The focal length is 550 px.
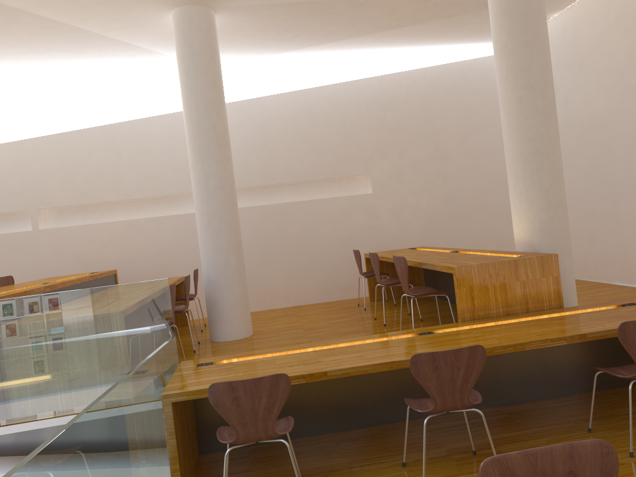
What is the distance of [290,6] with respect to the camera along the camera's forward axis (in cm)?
555

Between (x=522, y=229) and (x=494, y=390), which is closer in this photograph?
(x=494, y=390)

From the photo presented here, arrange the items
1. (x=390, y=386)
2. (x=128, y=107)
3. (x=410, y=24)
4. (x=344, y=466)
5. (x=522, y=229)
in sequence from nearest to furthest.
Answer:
(x=344, y=466) → (x=390, y=386) → (x=522, y=229) → (x=410, y=24) → (x=128, y=107)

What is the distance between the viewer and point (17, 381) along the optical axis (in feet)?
11.1

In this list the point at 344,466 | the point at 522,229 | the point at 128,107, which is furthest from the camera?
the point at 128,107

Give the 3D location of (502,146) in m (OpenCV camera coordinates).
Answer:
(2.56, -1.28, 7.64)

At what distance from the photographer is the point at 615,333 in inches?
121

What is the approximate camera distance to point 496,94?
25.1 ft

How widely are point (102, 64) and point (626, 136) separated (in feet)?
19.6

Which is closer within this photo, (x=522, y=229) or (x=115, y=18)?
(x=522, y=229)

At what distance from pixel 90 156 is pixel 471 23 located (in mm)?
4981

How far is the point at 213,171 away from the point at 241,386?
3.14 m

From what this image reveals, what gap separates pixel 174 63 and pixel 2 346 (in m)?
4.54

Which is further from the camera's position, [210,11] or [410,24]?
[410,24]

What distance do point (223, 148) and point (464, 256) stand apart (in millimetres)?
2516

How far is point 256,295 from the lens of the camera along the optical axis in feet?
23.8

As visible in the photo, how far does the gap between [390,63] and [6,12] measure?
4.61 meters

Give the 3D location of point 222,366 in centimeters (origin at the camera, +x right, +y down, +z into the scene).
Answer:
(-57, 76, 327)

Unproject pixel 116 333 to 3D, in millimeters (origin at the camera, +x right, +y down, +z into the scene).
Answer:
(-1278, 601, 3493)

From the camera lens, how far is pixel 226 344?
17.0ft

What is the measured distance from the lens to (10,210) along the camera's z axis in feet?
22.7

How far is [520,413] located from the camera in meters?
3.60

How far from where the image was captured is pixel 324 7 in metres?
5.64
